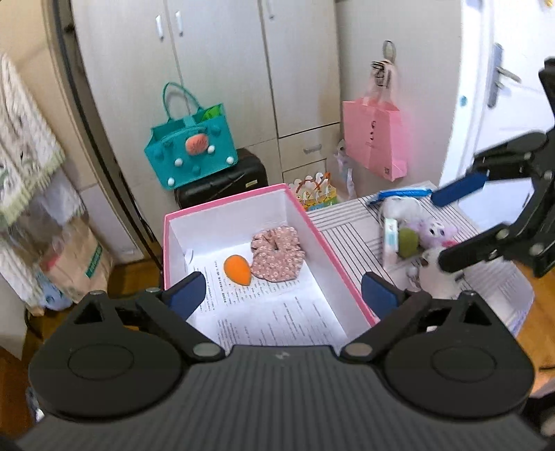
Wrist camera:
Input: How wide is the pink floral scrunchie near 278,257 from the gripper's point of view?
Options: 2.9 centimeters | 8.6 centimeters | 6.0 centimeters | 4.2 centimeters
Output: 8.6 centimeters
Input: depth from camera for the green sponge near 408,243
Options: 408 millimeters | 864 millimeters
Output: 408 millimeters
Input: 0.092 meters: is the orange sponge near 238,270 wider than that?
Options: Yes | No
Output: No
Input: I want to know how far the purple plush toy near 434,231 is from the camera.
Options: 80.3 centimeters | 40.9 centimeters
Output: 40.9 centimeters
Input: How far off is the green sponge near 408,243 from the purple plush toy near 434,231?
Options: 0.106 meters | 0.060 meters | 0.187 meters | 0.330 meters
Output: 0.060 meters
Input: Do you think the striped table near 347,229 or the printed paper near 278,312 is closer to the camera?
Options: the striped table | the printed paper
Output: the printed paper
